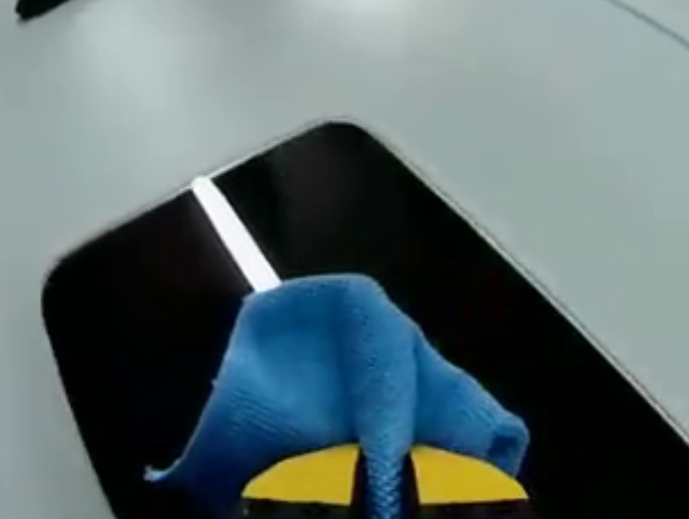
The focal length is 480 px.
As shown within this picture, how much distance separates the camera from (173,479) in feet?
0.395

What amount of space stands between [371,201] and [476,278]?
2.01 inches

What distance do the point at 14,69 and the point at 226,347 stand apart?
1.028 ft

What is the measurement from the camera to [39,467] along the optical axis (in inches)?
5.20

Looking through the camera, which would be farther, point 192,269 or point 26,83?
point 26,83

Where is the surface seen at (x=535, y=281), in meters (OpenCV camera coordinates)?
(0.068, 0.008, 0.161)

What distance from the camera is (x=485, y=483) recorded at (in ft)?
0.291

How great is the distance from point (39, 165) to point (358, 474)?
0.230m

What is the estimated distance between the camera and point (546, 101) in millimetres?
226

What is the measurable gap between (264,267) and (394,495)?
9.7cm

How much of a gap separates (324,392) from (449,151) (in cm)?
12.9

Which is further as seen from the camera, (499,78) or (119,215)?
(499,78)

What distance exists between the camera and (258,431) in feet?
0.380

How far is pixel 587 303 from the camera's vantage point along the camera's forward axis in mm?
159

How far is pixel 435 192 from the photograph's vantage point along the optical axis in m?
0.185

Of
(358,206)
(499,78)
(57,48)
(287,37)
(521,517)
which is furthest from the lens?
(57,48)

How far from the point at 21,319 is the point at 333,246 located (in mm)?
134

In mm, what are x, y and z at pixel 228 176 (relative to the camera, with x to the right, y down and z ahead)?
(-49, -35, 197)

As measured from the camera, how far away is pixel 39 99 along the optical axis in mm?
258

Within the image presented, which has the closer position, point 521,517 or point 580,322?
point 521,517

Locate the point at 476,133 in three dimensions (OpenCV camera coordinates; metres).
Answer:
(0.061, -0.059, 0.213)

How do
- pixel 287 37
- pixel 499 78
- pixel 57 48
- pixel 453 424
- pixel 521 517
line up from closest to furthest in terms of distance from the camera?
pixel 521 517, pixel 453 424, pixel 499 78, pixel 287 37, pixel 57 48

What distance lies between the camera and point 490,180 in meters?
0.195
